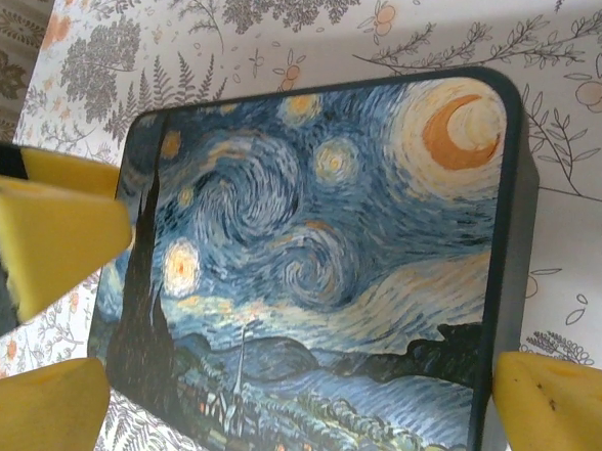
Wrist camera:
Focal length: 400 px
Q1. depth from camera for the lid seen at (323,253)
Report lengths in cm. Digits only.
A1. 12.2

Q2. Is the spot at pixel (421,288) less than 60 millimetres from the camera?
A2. no

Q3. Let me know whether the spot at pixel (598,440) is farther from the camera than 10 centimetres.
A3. no

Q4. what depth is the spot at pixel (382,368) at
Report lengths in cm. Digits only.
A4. 10.6

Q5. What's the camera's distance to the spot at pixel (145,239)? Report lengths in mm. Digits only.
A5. 172

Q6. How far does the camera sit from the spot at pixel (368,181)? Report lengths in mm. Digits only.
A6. 117

